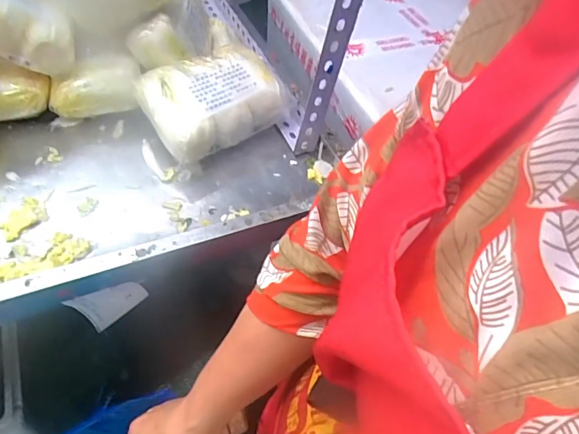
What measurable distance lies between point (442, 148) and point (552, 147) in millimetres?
49

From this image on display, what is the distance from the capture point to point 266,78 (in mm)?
605

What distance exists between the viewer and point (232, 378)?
1.179 ft

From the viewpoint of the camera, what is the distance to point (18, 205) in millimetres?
511

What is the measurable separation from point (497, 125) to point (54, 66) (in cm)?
56.5

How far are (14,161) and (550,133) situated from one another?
60.5 cm

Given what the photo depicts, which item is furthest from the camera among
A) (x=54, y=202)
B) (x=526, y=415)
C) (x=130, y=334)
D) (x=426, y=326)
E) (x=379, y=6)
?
(x=379, y=6)

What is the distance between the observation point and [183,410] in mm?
372

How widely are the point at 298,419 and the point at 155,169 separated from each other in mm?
374

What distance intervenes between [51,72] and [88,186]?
0.16 m

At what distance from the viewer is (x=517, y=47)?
0.18 meters

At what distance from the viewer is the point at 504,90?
7.10 inches

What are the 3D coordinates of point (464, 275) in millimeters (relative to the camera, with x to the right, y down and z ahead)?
(70, 23, 184)

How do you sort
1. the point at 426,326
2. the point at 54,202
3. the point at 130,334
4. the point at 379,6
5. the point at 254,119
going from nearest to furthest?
the point at 426,326 < the point at 54,202 < the point at 254,119 < the point at 130,334 < the point at 379,6

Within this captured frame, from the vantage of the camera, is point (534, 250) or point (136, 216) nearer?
point (534, 250)

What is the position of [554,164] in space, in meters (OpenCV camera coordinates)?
(0.090, -0.018, 0.160)

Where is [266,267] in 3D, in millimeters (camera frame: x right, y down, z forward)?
(-19, 40, 356)

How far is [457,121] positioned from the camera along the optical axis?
0.649 ft

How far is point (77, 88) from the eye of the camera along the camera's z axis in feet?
1.88

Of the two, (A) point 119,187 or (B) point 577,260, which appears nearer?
(B) point 577,260

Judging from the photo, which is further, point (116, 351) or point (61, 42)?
point (116, 351)

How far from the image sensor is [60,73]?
56.8 centimetres

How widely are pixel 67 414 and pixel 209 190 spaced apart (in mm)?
526
